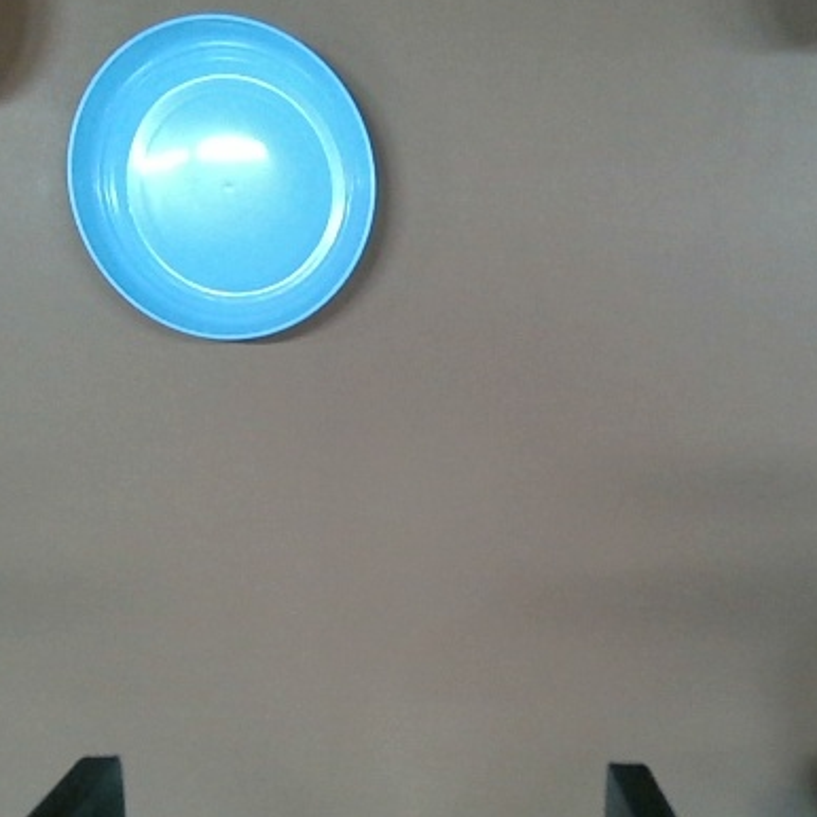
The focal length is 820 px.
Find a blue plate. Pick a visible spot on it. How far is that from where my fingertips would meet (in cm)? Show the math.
Where the fingertips would meet: pixel (372, 782), depth ≈ 16.4 cm
Blue plate: pixel (221, 157), depth ≈ 54.0 cm
Ahead = object depth − fingertip depth = 54.0 − 16.4 = 37.6 cm
Right of the fingertips ≈ -12.5 cm
Down from the fingertips ≈ -27.6 cm
Straight-line distance = √(ahead² + right² + down²) = √(37.6² + (-12.5)² + (-27.6)²) = 48.3 cm
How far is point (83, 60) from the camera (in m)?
0.53
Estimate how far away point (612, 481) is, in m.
0.60
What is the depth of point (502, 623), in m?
0.63
